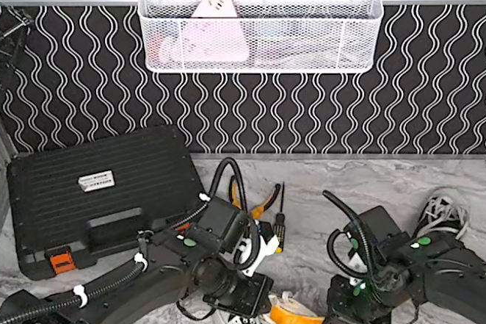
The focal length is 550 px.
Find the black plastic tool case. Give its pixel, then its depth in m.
(69, 205), 1.057 m
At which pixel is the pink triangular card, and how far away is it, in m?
(202, 42), 0.896 m
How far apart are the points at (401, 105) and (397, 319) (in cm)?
46.3
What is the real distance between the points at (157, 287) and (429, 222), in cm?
61.8
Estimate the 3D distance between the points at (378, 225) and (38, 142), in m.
0.849
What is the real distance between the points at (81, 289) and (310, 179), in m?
0.757
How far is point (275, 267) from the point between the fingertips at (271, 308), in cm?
16.9
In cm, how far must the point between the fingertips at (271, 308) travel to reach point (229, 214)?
22.7
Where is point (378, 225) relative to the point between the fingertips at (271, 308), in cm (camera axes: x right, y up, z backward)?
13.3, 13.6, 16.2
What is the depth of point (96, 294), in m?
0.544
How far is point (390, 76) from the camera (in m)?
1.111
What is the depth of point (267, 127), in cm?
122.3
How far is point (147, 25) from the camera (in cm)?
87.6
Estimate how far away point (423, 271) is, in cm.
62.5
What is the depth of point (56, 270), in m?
0.999
